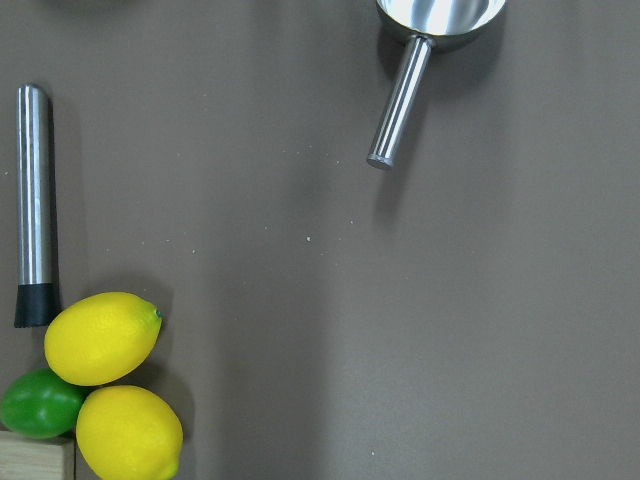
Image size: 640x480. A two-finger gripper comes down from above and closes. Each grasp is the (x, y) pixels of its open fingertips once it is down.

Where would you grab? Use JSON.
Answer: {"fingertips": [[95, 281], [125, 390]]}

